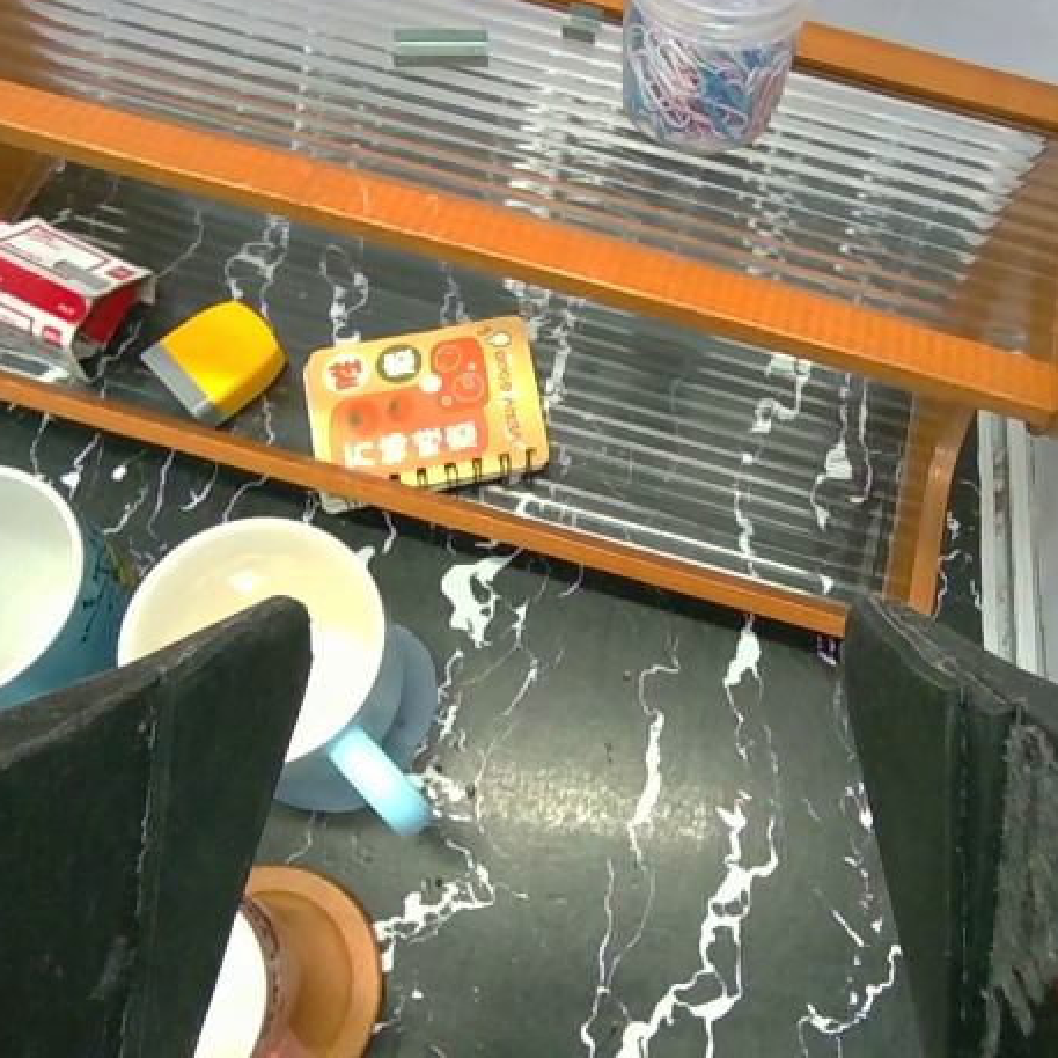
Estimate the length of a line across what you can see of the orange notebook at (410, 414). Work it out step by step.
Actual size: about 10.8 cm
Endpoints: (310, 431), (541, 392)
Size in the image = sqrt((541 - 310)^2 + (431 - 392)^2) = 234 px
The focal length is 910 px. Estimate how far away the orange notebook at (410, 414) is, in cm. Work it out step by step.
Depth = focal length * actual size / size in the image = 910 * 10.8 / 234 = 42.0 cm
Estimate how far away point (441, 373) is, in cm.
43.0
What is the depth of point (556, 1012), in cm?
34.7
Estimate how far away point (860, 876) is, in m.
0.38
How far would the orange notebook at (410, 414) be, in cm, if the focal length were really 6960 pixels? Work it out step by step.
Depth = focal length * actual size / size in the image = 6960 * 10.8 / 234 = 321.2 cm
